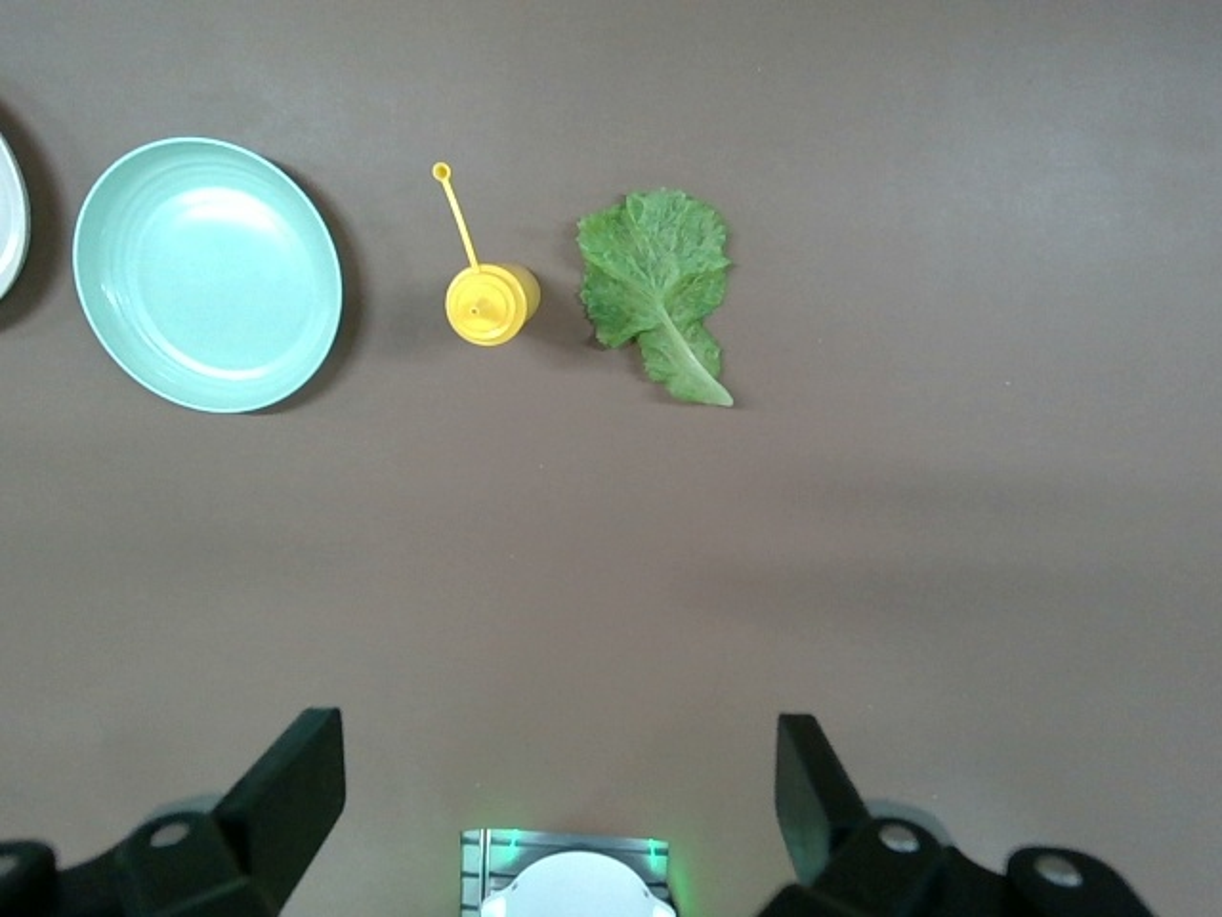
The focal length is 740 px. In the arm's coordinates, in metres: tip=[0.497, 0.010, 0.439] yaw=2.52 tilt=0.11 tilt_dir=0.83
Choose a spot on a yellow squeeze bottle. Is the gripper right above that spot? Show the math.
Yellow squeeze bottle: pixel (489, 297)
Going straight down, the gripper lands at: (603, 413)
Error right in the picture ≈ -0.061 m
Error up in the picture ≈ 0.093 m
Picture right, in the arm's axes = (cos(yaw), sin(yaw)) = (cos(2.52), sin(2.52)) = (-0.813, 0.582)
Picture up, in the arm's axes = (-sin(yaw), cos(yaw)) = (-0.582, -0.813)
Move = error right · picture right + error up · picture up = -0.061 · (-0.813, 0.582) + 0.093 · (-0.582, -0.813) = (-0.005, -0.111) m
Goal = tip + move = (0.497, 0.010) + (-0.005, -0.111) = (0.492, -0.101) m
Length of the move = √((-0.005)² + (-0.111)²) = 0.111 m
Lined up (within 0.02 m)? 0.111 ≥ 0.02, so no
